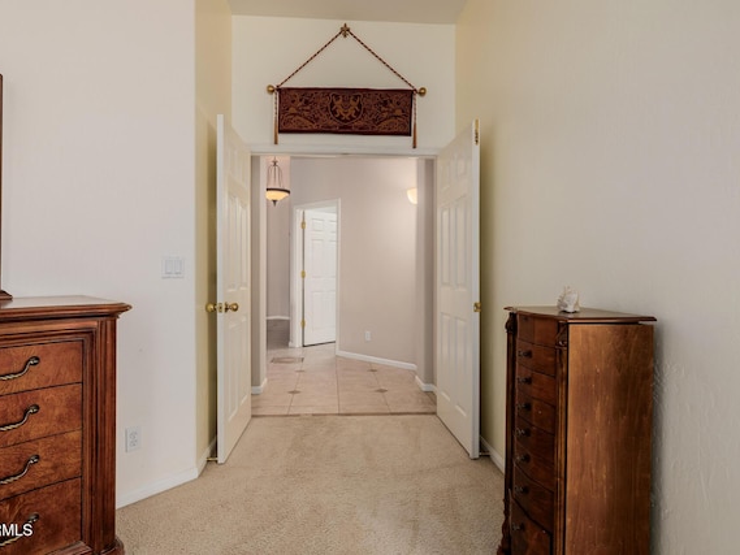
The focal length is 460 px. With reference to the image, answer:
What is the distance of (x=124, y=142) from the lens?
7.25 ft

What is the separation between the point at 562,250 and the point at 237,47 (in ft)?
8.97

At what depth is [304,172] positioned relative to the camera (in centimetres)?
672

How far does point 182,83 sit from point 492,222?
1916 mm

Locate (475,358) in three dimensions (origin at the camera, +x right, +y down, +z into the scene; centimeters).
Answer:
(63, 48, 277)

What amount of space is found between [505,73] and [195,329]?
222 centimetres

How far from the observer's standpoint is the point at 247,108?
3359mm

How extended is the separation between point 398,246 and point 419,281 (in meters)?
0.94

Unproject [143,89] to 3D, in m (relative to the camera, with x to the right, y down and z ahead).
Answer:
(-1.13, -0.94, 2.25)

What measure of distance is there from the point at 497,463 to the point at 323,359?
3.51 m

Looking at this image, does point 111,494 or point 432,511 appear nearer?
point 111,494

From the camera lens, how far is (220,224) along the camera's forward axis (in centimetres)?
253

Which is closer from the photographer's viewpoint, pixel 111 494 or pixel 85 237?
pixel 111 494

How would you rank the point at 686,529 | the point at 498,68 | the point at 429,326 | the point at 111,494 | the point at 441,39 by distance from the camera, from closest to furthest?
the point at 686,529 → the point at 111,494 → the point at 498,68 → the point at 441,39 → the point at 429,326

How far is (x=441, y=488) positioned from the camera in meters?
2.39

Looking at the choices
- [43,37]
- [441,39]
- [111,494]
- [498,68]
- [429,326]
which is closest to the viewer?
[111,494]

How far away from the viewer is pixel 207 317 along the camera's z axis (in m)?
2.69

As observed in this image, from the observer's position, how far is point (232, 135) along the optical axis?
279 centimetres

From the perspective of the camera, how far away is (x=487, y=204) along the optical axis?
2.95m

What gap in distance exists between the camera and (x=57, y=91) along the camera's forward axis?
2.06m

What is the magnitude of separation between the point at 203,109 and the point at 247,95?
862 millimetres

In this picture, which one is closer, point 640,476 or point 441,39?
point 640,476

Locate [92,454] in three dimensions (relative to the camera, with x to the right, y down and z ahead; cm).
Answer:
(-99, 63, 162)
